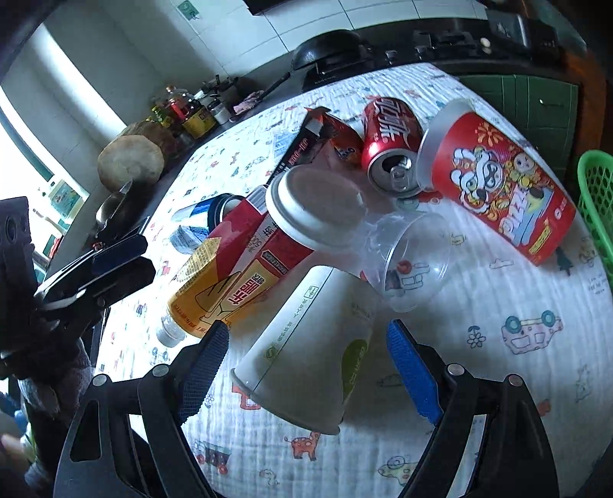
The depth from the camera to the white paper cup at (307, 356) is 0.11 m.
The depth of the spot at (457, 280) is 0.14 m.
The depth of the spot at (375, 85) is 0.38 m.
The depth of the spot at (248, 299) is 0.19 m.
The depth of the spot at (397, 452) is 0.10 m.
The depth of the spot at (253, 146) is 0.44 m.
